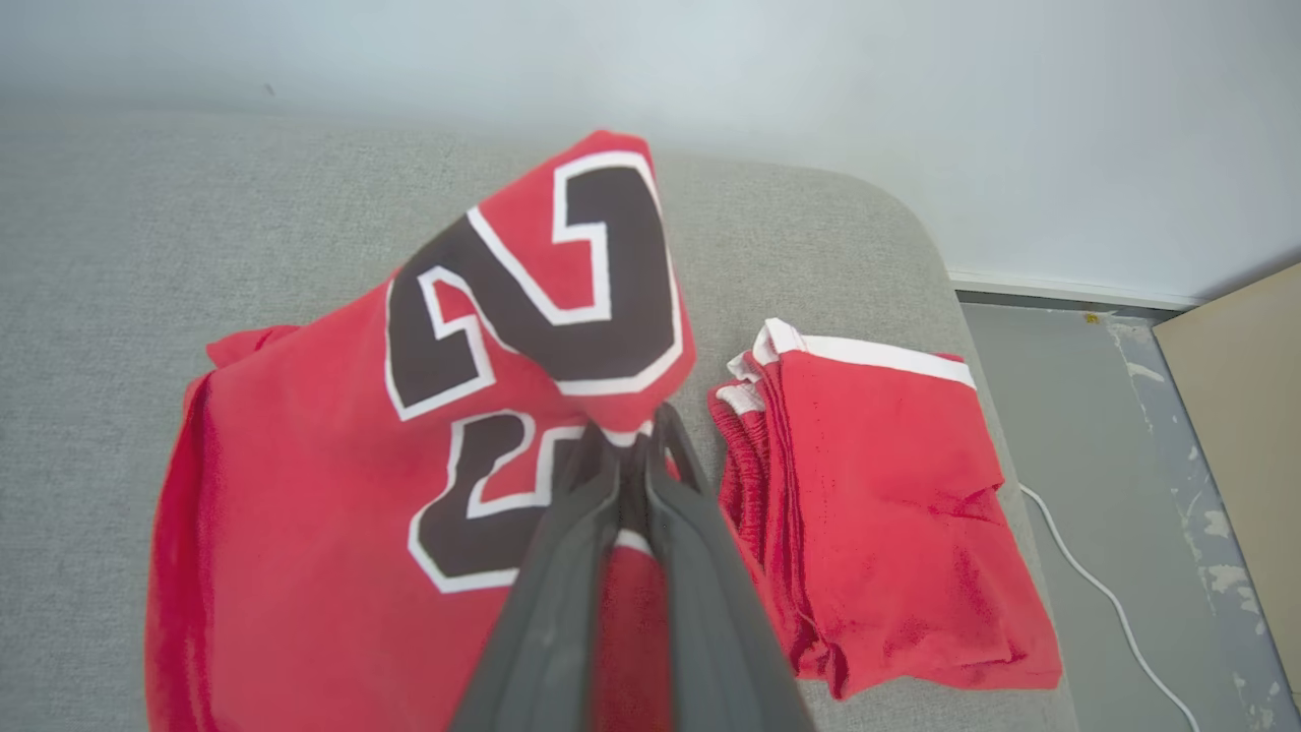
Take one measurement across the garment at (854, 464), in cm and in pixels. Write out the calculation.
Actual size: about 15.5 cm
Opposite edges: (813, 336), (922, 677)
Size in pixels = sqrt((922 - 813)^2 + (677 - 336)^2) = 358 px
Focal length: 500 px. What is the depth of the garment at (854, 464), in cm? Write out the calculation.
Depth = focal length * actual size / size in pixels = 500 * 15.5 / 358 = 21.6 cm
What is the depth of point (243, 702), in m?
0.159
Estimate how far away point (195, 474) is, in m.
0.180
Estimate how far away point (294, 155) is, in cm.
27.4
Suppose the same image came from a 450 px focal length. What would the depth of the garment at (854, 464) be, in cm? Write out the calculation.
Depth = focal length * actual size / size in pixels = 450 * 15.5 / 358 = 19.5 cm
